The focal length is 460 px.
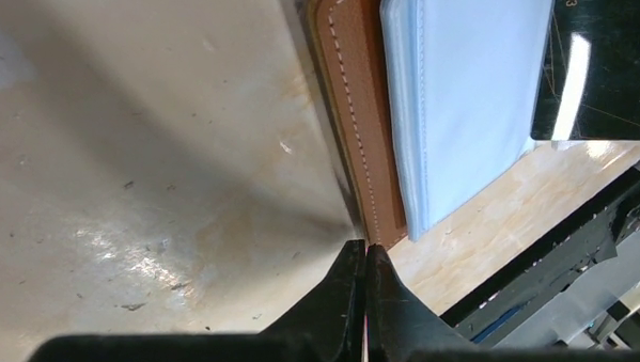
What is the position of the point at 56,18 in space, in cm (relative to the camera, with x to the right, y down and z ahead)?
(-3.7, -2.3, 7.0)

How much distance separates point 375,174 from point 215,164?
43mm

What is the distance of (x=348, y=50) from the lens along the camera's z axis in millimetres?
94

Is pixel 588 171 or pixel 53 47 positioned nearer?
pixel 53 47

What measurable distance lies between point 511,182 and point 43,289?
168mm

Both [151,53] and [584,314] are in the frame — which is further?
[584,314]

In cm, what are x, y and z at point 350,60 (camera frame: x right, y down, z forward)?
(0.7, -2.5, 9.6)

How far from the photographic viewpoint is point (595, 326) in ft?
2.495

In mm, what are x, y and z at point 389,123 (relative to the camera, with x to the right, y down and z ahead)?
(17, -14, 114)

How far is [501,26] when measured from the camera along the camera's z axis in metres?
0.109

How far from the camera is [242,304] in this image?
146mm

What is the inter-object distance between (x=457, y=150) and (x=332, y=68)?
0.054 metres

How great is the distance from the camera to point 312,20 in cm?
8.8

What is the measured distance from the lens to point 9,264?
0.093m

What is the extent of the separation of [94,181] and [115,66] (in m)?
0.024

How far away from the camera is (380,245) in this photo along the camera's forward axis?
138mm

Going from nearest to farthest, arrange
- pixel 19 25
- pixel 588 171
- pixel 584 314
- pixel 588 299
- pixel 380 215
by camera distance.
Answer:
1. pixel 19 25
2. pixel 380 215
3. pixel 588 171
4. pixel 588 299
5. pixel 584 314

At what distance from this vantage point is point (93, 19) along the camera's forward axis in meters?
0.072

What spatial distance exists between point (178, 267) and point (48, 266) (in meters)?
0.029

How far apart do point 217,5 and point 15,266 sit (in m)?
0.064

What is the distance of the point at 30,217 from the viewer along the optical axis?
0.089m

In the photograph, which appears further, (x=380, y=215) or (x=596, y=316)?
(x=596, y=316)

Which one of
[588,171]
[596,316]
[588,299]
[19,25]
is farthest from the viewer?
[596,316]
